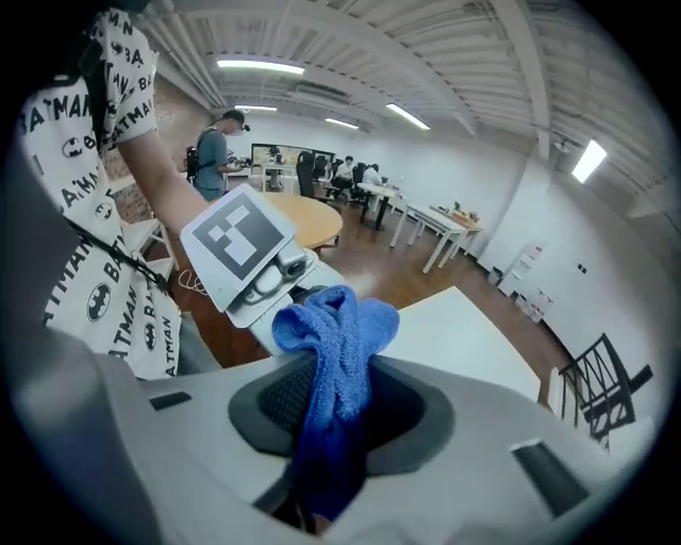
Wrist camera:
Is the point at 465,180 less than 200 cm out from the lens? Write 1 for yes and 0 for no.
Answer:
0
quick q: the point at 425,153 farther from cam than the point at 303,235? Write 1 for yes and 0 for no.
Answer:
1
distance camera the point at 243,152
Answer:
Approximately 389 cm.
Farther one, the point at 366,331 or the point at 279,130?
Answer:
The point at 279,130.
